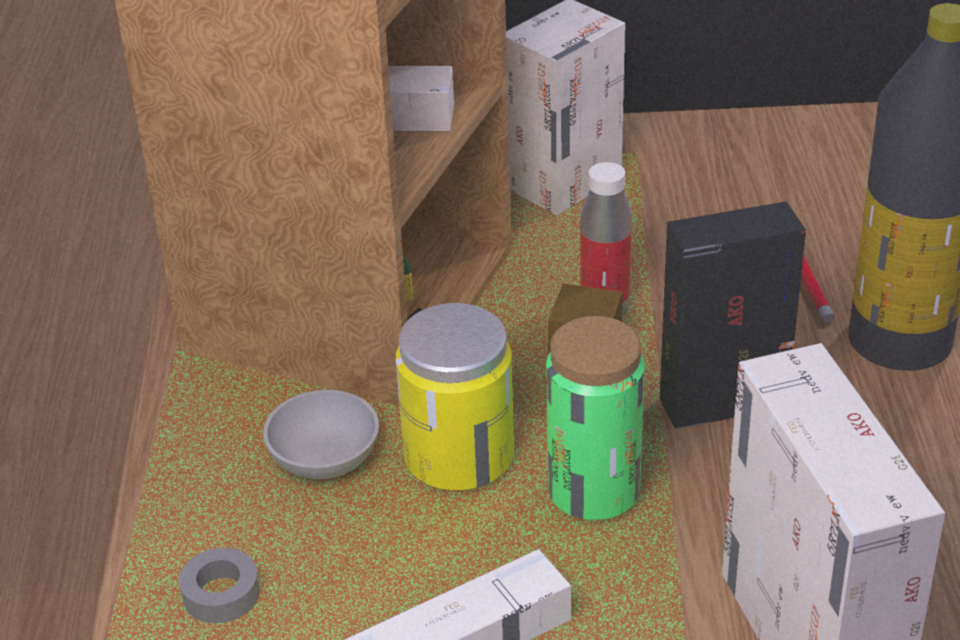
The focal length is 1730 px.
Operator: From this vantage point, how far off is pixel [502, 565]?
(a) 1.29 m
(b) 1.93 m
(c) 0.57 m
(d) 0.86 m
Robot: a
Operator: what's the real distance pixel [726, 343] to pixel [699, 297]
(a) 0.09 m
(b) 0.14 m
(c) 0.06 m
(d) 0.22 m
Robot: c
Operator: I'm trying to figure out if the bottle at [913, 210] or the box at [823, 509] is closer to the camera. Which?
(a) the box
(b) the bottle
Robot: a
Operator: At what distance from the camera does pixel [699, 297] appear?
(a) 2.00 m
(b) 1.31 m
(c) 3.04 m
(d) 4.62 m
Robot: b
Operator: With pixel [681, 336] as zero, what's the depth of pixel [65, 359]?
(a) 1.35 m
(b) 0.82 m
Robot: a
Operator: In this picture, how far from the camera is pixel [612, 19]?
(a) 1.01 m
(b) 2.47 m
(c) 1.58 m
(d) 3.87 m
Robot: c
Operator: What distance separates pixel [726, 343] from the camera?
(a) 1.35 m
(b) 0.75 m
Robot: a
